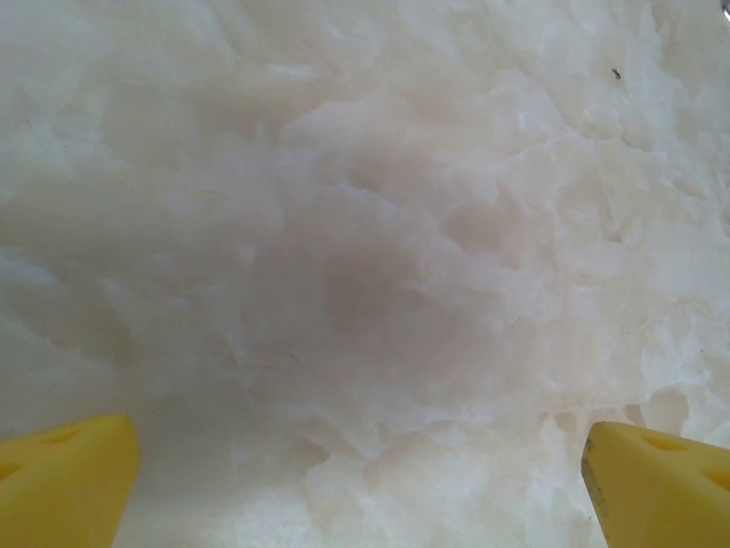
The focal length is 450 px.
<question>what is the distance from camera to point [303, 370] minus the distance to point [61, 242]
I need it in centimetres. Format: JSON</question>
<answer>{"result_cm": 2.0}</answer>
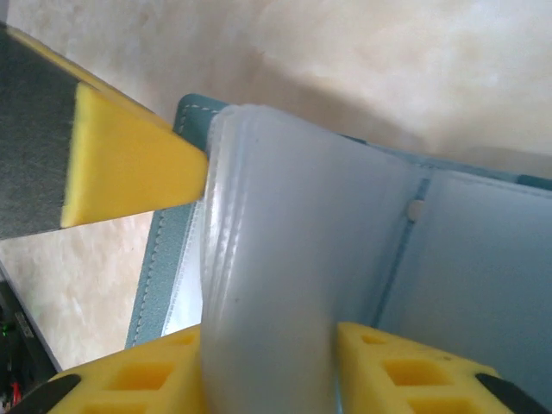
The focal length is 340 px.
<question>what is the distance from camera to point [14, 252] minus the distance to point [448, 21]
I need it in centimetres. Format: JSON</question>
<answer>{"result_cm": 26.9}</answer>
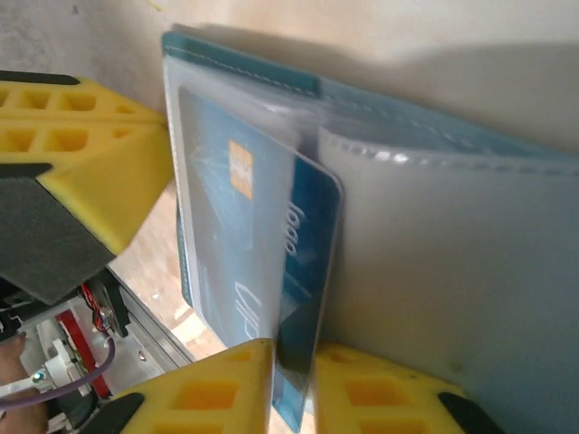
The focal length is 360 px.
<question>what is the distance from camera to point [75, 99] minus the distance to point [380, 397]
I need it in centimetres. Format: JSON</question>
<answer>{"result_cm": 4.1}</answer>
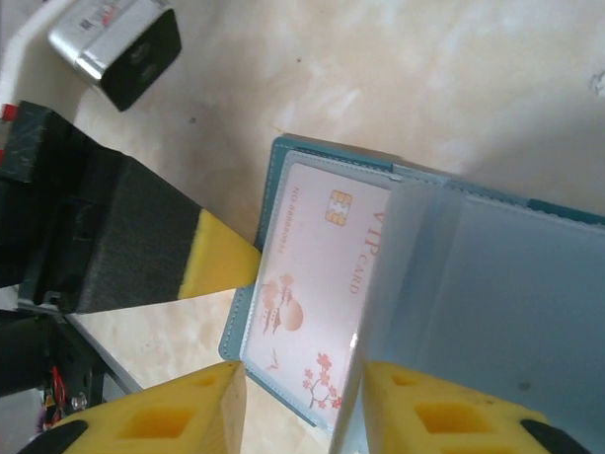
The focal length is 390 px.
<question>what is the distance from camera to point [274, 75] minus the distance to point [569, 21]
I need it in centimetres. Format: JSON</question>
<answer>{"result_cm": 7.0}</answer>
